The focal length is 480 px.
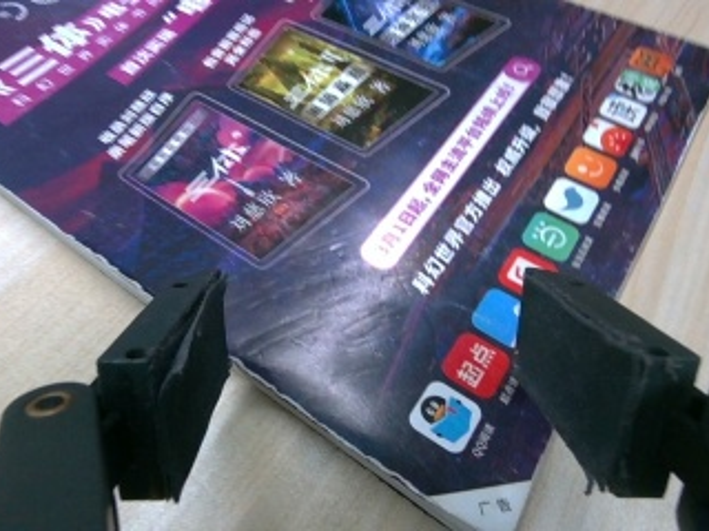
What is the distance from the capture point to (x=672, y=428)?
0.216 feet

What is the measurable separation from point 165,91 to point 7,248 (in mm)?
72

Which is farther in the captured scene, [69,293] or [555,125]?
[555,125]

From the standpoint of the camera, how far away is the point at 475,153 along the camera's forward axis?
0.151m

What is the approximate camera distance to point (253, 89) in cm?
16.5

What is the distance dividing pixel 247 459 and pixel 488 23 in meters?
0.172

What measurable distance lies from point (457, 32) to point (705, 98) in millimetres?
87

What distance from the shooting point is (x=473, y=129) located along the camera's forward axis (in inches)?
6.13

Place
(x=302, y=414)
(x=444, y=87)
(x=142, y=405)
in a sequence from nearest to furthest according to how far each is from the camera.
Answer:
(x=142, y=405) → (x=302, y=414) → (x=444, y=87)

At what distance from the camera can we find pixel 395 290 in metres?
0.130

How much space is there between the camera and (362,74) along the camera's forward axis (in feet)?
0.554

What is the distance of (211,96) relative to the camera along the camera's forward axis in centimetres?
16.4

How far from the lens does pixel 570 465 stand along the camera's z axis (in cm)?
11.0

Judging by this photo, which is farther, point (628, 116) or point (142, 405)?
point (628, 116)

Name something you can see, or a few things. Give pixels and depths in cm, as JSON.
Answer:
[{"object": "magazine", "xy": [309, 167], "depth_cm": 14.9}]

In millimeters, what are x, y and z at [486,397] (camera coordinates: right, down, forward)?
(31, 31, 115)

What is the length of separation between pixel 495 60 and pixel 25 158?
0.161m

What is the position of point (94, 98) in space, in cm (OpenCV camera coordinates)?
(-9.1, -5.8, 16.3)
